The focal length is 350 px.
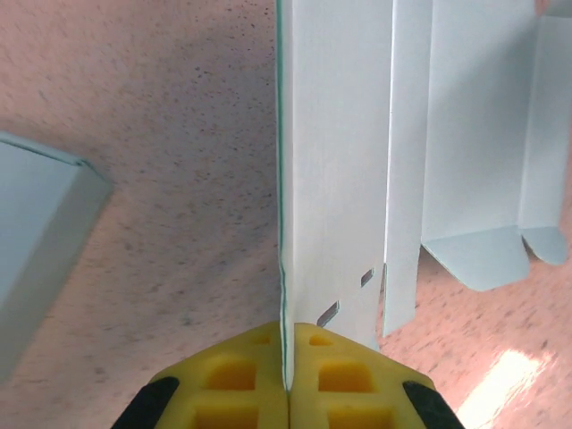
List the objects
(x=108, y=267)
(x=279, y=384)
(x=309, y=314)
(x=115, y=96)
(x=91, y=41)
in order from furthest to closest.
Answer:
(x=91, y=41), (x=115, y=96), (x=108, y=267), (x=309, y=314), (x=279, y=384)

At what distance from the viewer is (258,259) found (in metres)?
0.257

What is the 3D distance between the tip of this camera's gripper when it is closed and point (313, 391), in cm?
3.4

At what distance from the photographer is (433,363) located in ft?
0.763

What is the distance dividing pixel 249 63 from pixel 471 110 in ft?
0.642

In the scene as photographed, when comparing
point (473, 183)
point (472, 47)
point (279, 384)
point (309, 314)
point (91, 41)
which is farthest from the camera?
point (91, 41)

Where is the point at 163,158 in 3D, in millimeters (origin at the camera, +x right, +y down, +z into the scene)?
(-101, -45, 285)

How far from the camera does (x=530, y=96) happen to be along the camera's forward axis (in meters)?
0.238

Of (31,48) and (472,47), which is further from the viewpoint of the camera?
(31,48)

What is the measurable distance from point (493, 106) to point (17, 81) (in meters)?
0.392

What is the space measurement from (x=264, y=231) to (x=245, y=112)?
11.0 centimetres

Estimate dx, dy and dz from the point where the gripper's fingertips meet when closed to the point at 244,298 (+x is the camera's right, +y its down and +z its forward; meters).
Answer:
(-0.031, 0.025, 0.154)

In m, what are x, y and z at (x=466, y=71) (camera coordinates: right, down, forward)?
(0.110, -0.087, 0.210)

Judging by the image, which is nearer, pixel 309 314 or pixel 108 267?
pixel 309 314

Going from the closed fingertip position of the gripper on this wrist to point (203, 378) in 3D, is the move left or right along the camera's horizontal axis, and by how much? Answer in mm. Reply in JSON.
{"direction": "left", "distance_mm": 17}

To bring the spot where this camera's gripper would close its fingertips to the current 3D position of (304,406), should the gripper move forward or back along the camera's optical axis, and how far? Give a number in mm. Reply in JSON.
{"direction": "back", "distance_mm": 37}

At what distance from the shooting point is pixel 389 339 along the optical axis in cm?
23.8

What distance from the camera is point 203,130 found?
294 mm

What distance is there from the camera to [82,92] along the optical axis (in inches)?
12.09

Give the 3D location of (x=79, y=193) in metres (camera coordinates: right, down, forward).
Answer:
(-0.143, -0.014, 0.240)

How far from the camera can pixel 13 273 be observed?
0.211 m

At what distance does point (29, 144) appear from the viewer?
24.1 centimetres

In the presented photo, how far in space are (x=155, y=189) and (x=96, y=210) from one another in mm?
46

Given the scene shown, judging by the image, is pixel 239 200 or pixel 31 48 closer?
pixel 239 200

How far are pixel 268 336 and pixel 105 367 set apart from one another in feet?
0.668

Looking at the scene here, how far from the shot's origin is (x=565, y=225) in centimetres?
26.6

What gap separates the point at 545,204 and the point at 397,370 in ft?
0.849
